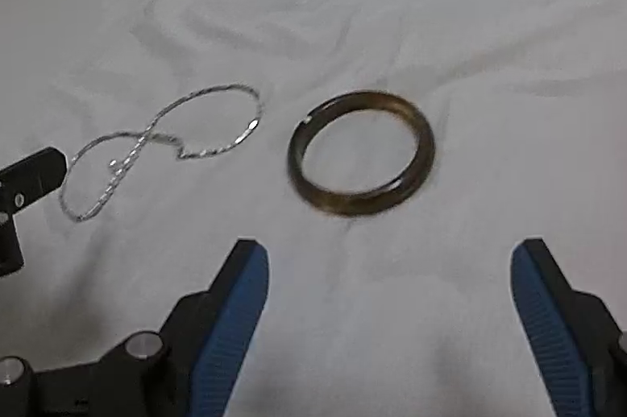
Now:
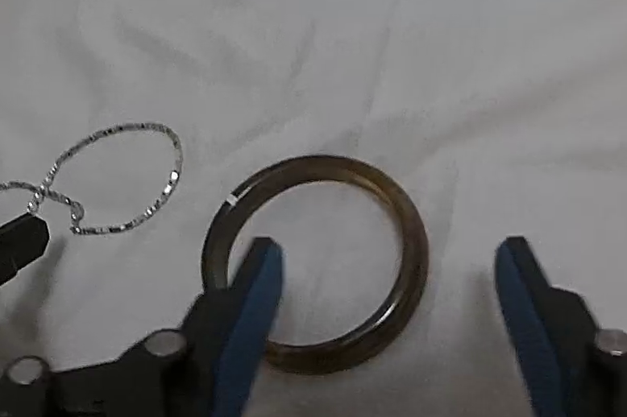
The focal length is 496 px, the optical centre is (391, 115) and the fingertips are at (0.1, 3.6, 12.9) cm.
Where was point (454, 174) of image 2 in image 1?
[451, 99]
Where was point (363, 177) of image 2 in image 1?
[391, 104]
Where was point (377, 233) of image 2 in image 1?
[401, 135]
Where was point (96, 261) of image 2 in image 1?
[199, 175]
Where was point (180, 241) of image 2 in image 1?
[269, 151]
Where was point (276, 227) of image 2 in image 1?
[331, 140]
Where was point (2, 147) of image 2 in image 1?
[91, 111]
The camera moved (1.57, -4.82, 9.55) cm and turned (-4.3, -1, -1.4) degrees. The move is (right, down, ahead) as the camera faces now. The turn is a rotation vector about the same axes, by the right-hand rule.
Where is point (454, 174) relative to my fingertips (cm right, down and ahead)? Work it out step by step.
In image 1: (451, 99)
Lens distortion: small
Without the rotation = (451, 99) rotated by (4.3, 1, 1.4) degrees = (461, 63)
Disparity in y = 63 - 174 = -111 px
Pixels from centre = 63 - 115 = -52 px
Depth = (focal length * move down - pixels from centre * move ahead) / disparity = (496 * (-4.82) - (-52) * 9.55) / (-111) = (-2390.72 - (-496.6)) / (-111) = -1894.12 / (-111) = 17.1 cm
Right of the camera = (x - centre x) * depth / focal length = (454 - 391) * 17.1 / 496 = 2.2 cm
Down from the camera = (y - centre y) * depth / focal length = (174 - 115) * 17.1 / 496 = 2.0 cm
From the fingertips = (right, down, depth) - fingertips = (2.2, 2.0, 17.1) - (0.1, 3.6, 12.9) = (2.1, -1.6, 4.2) cm
Would the fingertips close on that exact spot? no
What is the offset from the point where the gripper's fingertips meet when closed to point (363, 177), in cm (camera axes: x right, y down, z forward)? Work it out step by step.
In image 1: (391, 104)
Lens distortion: small
Without the rotation = (391, 104) rotated by (4.3, 1, 1.4) degrees = (400, 67)
Disparity in y = 67 - 177 = -110 px
Pixels from centre = 67 - 115 = -48 px
Depth = (focal length * move down - pixels from centre * move ahead) / disparity = (496 * (-4.82) - (-48) * 9.55) / (-110) = (-2390.72 - (-458.4)) / (-110) = -1932.32 / (-110) = 17.6 cm
Right of the camera = (x - centre x) * depth / focal length = (363 - 391) * 17.6 / 496 = -1.0 cm
Down from the camera = (y - centre y) * depth / focal length = (177 - 115) * 17.6 / 496 = 2.2 cm
From the fingertips = (right, down, depth) - fingertips = (-1.0, 2.2, 17.6) - (0.1, 3.6, 12.9) = (-1.1, -1.4, 4.7) cm
Would the fingertips close on that exact spot? no
